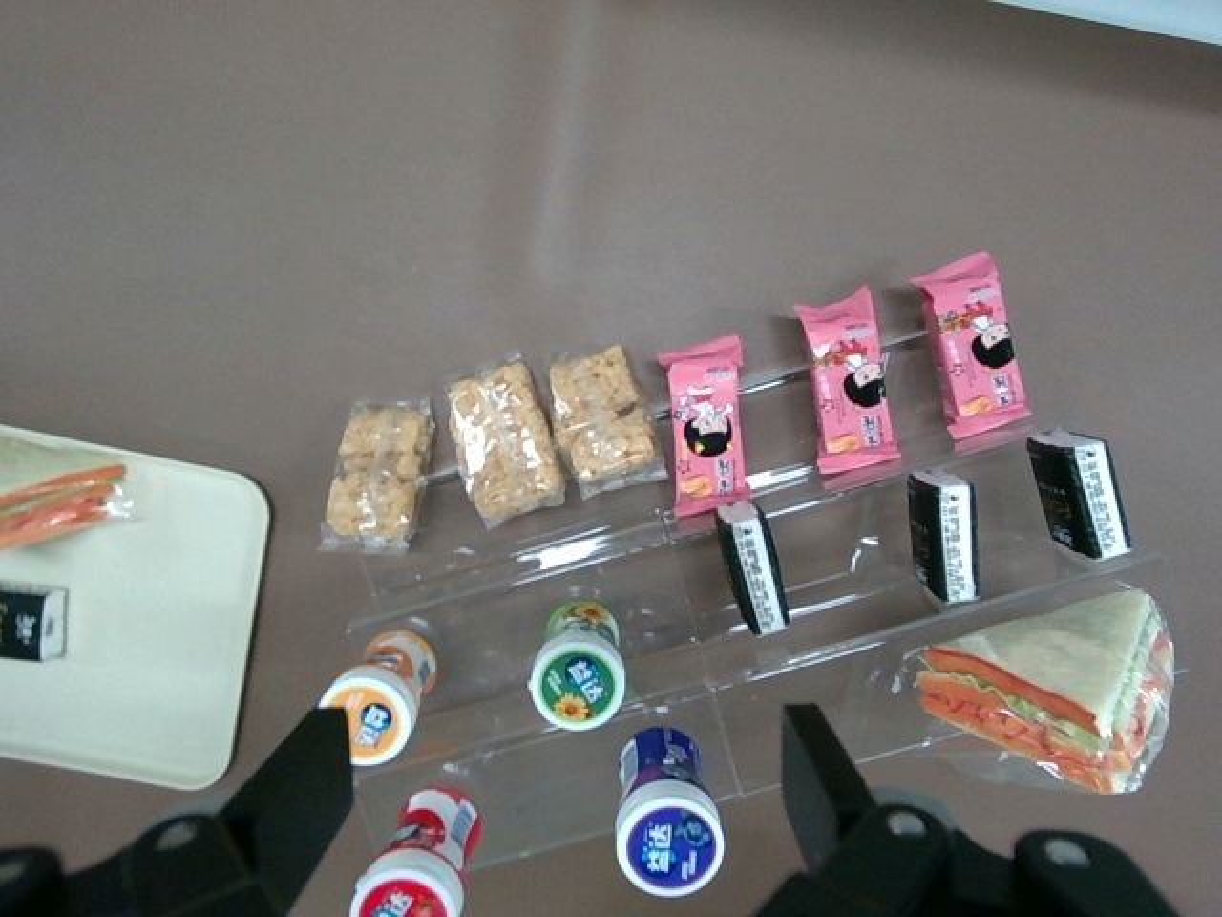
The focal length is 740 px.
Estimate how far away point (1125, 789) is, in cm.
35.0
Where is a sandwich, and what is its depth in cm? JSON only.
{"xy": [1066, 686], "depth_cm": 36.3}
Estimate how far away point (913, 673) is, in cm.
46.5
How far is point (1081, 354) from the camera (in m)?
0.576
